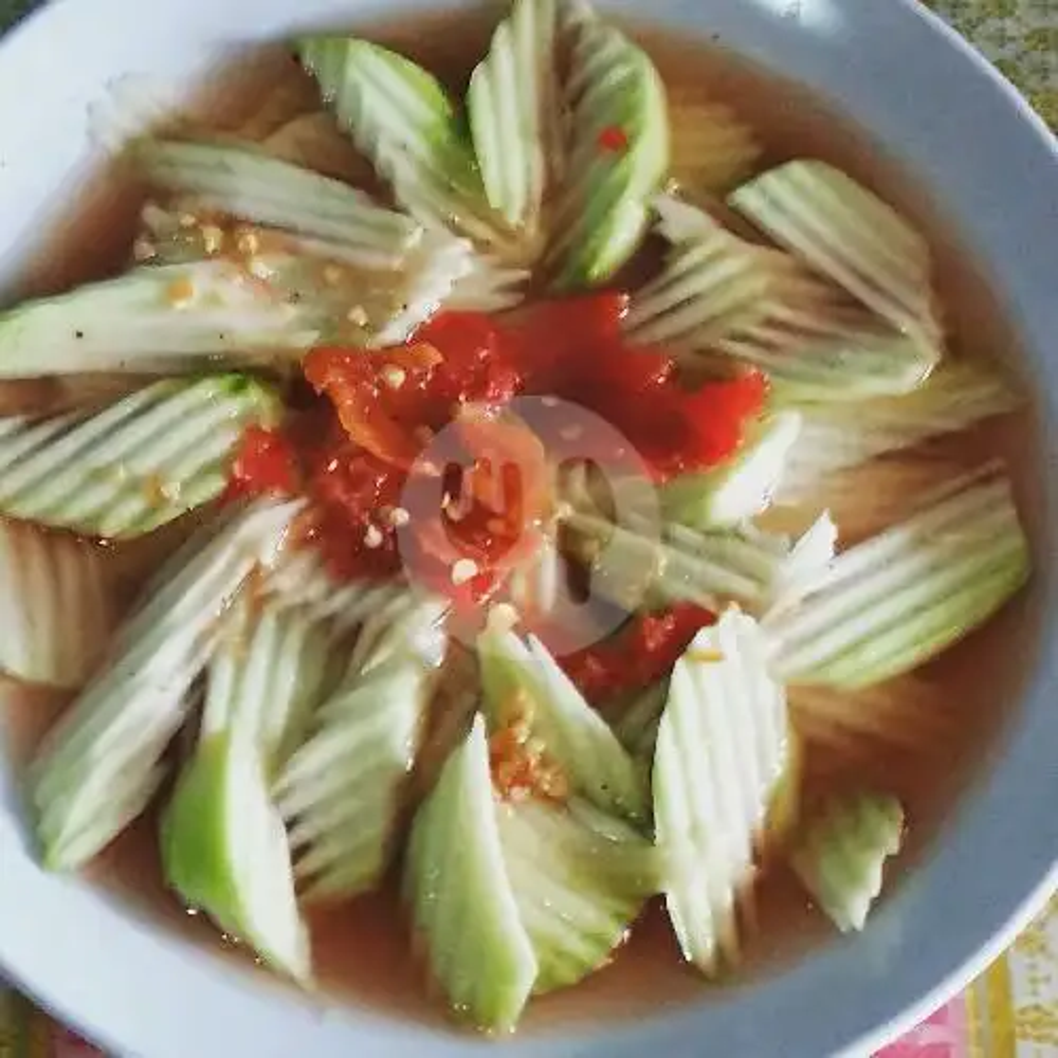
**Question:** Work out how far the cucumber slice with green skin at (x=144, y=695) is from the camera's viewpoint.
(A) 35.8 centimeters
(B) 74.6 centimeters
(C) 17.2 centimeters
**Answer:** A

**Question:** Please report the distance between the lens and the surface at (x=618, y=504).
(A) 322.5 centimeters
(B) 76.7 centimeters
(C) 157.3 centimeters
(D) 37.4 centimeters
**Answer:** D

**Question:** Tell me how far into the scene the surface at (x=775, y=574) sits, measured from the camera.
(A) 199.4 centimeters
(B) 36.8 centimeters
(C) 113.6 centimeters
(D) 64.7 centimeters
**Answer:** B

